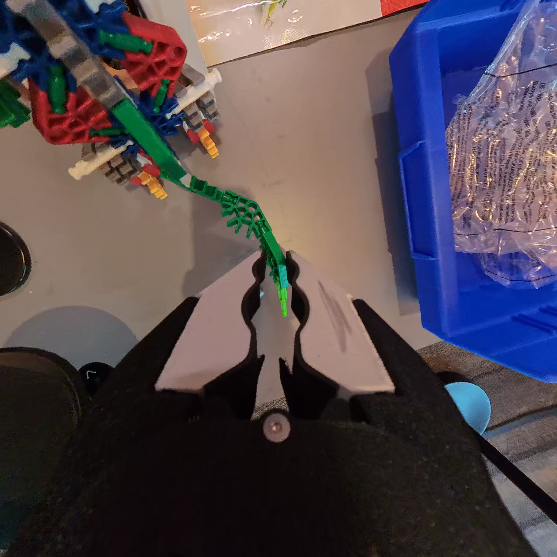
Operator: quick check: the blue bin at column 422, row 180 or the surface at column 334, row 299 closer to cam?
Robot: I'd say the surface at column 334, row 299.
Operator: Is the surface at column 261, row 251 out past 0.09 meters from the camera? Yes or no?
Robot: yes
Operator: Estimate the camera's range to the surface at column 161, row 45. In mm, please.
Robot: I'd say 84 millimeters.
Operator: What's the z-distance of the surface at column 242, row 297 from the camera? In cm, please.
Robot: That's 9.5 centimeters.
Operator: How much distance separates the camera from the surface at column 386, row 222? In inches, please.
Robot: Looks like 8.1 inches.
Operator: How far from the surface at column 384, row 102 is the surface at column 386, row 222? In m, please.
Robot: My estimate is 0.095 meters.
